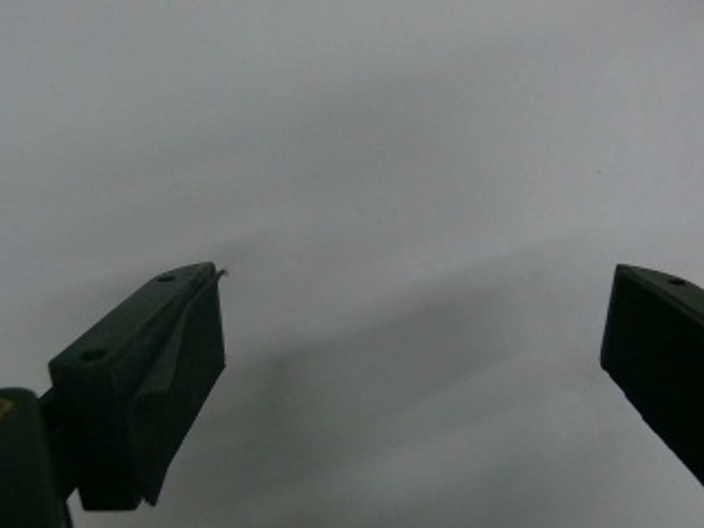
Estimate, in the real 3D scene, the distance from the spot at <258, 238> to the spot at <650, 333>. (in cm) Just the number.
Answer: 9
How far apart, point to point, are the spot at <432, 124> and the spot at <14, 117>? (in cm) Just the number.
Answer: 11
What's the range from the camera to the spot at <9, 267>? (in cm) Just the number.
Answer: 12
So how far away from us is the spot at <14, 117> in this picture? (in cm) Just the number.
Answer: 13
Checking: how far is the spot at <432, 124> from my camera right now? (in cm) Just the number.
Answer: 13
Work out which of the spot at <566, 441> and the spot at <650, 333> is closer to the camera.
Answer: spot at <650, 333>
